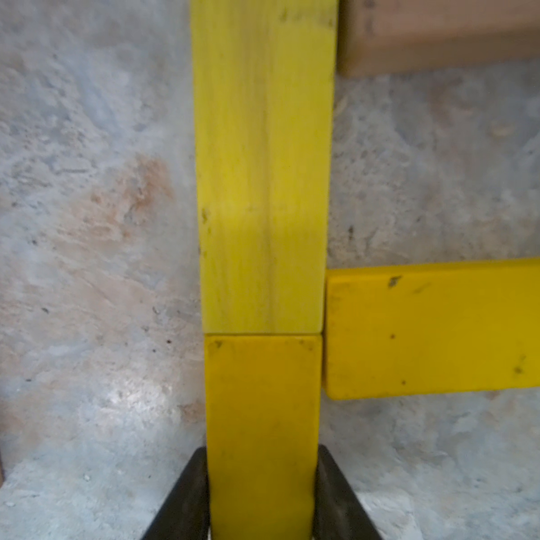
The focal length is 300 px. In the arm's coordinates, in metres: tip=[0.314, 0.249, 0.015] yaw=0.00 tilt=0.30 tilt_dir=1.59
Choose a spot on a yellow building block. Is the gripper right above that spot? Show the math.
Yellow building block: at (263, 46)
Spot straight below the gripper: (259, 459)
Error right in the picture: about 0.000 m
Error up in the picture: about 0.101 m
Picture right, in the arm's axes = (cos(yaw), sin(yaw)) = (cos(0.00), sin(0.00)) = (1.000, 0.000)
Picture up, in the arm's axes = (-sin(yaw), cos(yaw)) = (0.000, 1.000)
Move = error right * picture right + error up * picture up = 0.000 * (1.000, 0.000) + 0.101 * (0.000, 1.000) = (0.000, 0.101) m
Goal = tip + move = (0.314, 0.249) + (0.000, 0.101) = (0.314, 0.350) m
Distance to move = sqrt(0.000^2 + 0.101^2) = 0.101 m
Lined up (within 0.02 m)? 0.101 >= 0.02, so no
